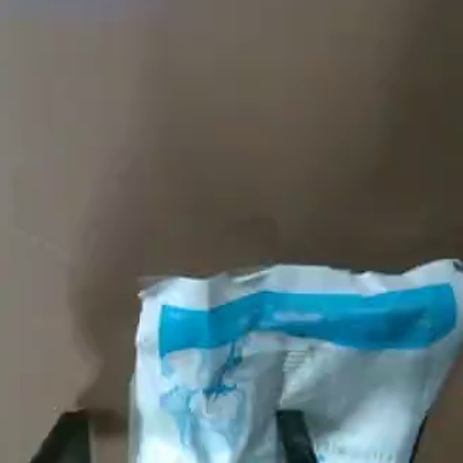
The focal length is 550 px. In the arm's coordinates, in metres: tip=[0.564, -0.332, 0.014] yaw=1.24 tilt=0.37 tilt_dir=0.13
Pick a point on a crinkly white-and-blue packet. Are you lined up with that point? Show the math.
Crinkly white-and-blue packet: at (291, 392)
Going straight down, the gripper lands at: (185, 432)
Gap right in the image ≈ 0.027 m
Gap up in the image ≈ 0.020 m
Image right, in the arm's axes = (cos(yaw), sin(yaw)) = (cos(1.24), sin(1.24)) = (0.325, 0.946)
Image up, in the arm's axes = (-sin(yaw), cos(yaw)) = (-0.946, 0.325)
Move = gap right × image right + gap up × image up = 0.027 × (0.325, 0.946) + 0.020 × (-0.946, 0.325) = (-0.010, 0.032) m
Target = tip + move = (0.564, -0.332) + (-0.010, 0.032) = (0.554, -0.300) m
Distance to move = √((-0.010)² + 0.032²) = 0.034 m
Lined up (within 0.02 m)? 0.034 ≥ 0.02, so no
